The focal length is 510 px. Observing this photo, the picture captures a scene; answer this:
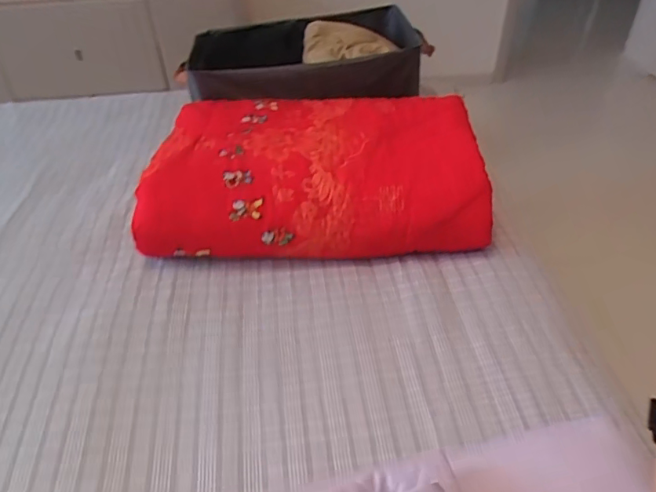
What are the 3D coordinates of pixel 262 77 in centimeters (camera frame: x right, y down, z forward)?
(-13.1, -33.7, 102.5)

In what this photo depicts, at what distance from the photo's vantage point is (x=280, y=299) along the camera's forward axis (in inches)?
30.53

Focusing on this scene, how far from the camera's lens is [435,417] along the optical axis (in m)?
0.621

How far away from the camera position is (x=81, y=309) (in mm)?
754

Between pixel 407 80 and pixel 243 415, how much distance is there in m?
0.788

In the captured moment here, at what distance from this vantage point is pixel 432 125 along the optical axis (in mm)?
913

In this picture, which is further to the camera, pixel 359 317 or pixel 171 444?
pixel 359 317

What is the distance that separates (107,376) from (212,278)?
212 millimetres

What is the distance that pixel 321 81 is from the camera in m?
1.026

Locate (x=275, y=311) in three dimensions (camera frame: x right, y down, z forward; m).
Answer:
(-0.077, 0.096, 0.759)

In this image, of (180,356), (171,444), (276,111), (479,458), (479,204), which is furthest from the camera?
(276,111)

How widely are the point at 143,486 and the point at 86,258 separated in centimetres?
41.4

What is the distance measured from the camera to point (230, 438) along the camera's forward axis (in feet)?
2.038

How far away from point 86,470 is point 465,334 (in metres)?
0.499

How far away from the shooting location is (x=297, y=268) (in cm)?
81.4

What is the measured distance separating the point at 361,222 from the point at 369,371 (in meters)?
0.228

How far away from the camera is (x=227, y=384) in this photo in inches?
26.31

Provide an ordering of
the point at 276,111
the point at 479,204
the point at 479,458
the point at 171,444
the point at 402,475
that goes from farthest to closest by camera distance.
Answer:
the point at 276,111 > the point at 479,204 > the point at 171,444 > the point at 479,458 > the point at 402,475

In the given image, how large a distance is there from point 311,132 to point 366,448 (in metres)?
0.538

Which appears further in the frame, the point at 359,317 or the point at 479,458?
the point at 359,317

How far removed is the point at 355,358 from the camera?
0.687 m

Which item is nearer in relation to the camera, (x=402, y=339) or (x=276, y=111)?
(x=402, y=339)

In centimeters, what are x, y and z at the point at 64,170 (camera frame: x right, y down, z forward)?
(-55.0, -15.7, 107.1)
